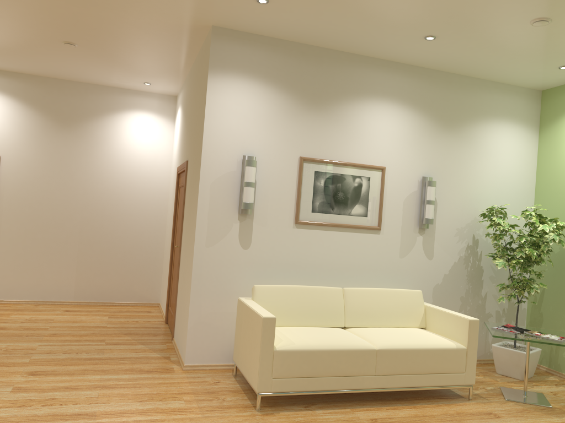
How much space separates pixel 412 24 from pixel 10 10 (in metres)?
3.86

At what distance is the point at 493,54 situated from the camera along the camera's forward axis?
4.95 metres

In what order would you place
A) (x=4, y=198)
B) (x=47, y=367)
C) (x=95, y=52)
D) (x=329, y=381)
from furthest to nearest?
(x=4, y=198) > (x=95, y=52) > (x=47, y=367) > (x=329, y=381)

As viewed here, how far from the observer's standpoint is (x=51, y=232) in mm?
7244

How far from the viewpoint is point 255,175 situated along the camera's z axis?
4.78 metres

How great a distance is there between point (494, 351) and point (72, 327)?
4.94 m

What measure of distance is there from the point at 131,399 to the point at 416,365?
2406mm

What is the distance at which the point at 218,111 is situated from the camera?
4783mm

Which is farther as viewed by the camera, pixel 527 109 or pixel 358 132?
pixel 527 109

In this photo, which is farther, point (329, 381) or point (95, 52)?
point (95, 52)

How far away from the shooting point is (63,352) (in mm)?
4945

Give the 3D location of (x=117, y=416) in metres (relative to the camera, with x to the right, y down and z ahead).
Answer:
(-1.19, 1.48, 3.54)

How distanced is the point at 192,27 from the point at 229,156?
134 centimetres

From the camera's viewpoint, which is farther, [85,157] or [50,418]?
[85,157]

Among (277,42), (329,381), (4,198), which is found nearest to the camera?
(329,381)

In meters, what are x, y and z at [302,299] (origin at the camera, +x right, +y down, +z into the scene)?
(0.19, 0.84, 4.67)

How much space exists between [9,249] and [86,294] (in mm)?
1258

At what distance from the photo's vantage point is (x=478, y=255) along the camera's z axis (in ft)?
18.9

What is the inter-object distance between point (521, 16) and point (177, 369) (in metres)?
4.38

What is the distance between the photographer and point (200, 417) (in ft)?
11.9

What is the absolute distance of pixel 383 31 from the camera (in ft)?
15.1

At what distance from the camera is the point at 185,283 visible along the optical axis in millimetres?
5133

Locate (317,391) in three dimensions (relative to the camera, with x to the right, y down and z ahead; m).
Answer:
(0.29, 1.48, 4.01)
